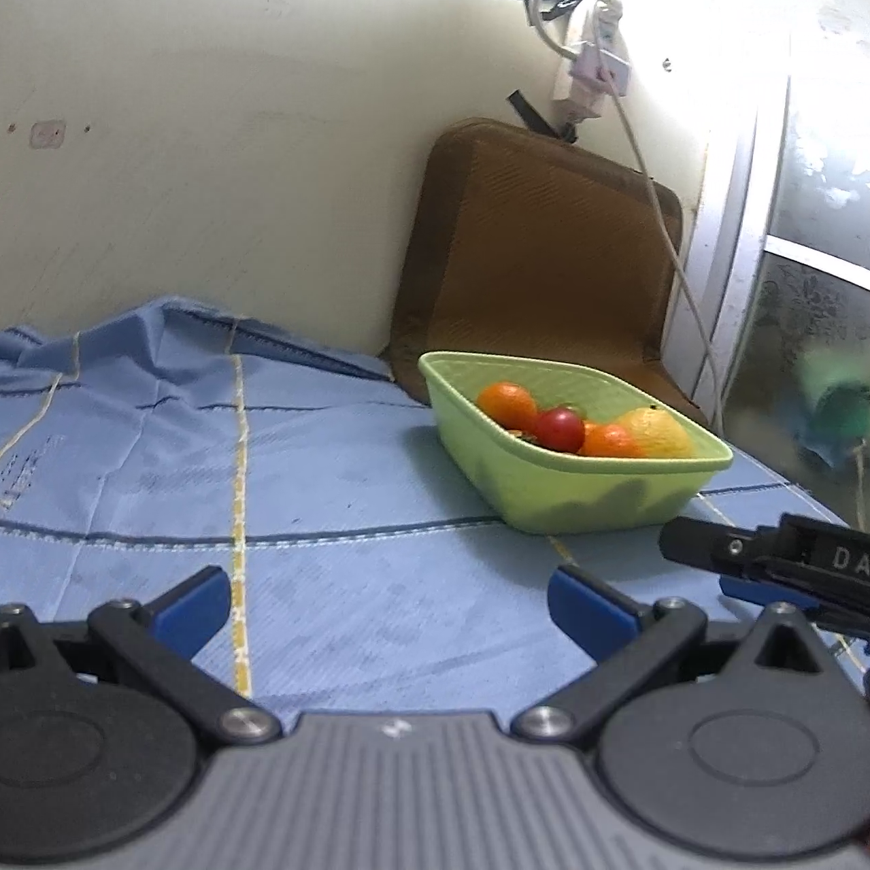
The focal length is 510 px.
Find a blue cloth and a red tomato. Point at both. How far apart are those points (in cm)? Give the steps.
Blue cloth: pixel (389, 588), depth ~ 20.4 cm
Red tomato: pixel (559, 429), depth ~ 25.9 cm
Difference in the image plane ~ 11.2 cm
Depth difference = 25.9 - 20.4 = 5.5 cm
Distance = sqrt(difference in the image plane**2 + depth difference**2) = sqrt(11.2**2 + 5.5**2) = 12.5 cm
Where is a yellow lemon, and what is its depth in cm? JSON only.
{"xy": [657, 432], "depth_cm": 26.4}
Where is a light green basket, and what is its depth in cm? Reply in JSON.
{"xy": [544, 494], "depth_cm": 23.4}
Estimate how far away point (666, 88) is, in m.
0.443
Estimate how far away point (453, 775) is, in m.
0.050
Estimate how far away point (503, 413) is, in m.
0.310
